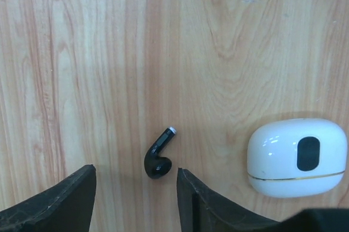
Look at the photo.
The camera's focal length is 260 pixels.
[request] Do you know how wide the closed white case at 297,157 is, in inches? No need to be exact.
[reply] 2
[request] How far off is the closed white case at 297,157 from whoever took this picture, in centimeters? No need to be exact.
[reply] 14
